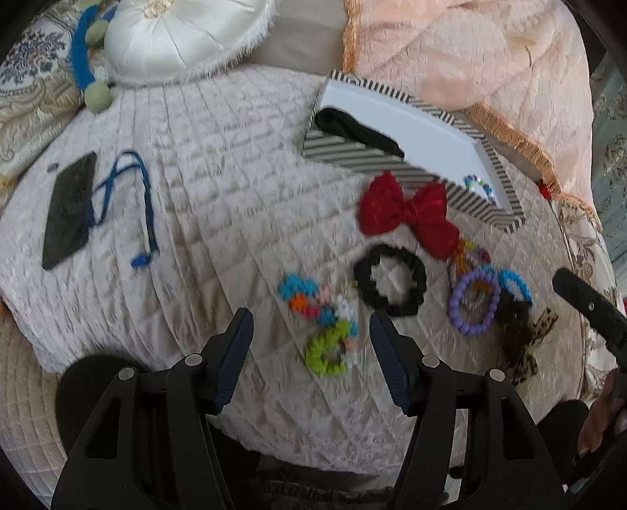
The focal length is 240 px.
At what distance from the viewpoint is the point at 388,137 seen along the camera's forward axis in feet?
0.859

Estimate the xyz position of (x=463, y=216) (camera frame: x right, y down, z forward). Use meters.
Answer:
(0.198, -0.052, 0.265)

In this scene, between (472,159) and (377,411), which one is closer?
(377,411)

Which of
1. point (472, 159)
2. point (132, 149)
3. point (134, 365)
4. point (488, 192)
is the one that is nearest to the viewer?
point (134, 365)

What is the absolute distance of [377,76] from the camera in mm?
376

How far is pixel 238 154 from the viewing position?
241 mm

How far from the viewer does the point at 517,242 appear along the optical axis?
27.5 cm

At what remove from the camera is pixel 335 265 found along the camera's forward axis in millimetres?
195

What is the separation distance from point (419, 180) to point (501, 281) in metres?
0.158

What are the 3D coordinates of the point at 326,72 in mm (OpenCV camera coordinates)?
(36, -412, 426)

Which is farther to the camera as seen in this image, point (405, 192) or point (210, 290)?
point (405, 192)

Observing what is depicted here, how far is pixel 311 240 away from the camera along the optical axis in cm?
20.2

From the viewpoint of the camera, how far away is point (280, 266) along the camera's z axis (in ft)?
0.608

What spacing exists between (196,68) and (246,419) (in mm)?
495

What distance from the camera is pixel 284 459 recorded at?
5.60 inches

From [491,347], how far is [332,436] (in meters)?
0.175

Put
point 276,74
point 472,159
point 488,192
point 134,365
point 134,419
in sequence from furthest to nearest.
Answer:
point 276,74 > point 472,159 > point 488,192 > point 134,365 > point 134,419

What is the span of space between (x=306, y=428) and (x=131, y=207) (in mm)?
246

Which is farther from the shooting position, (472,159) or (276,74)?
(276,74)

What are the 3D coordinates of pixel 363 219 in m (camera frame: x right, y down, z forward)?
(0.048, -0.034, 0.214)

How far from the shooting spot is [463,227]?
10.05 inches

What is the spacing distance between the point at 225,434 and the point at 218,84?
47.6 cm

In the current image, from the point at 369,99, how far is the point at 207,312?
418mm
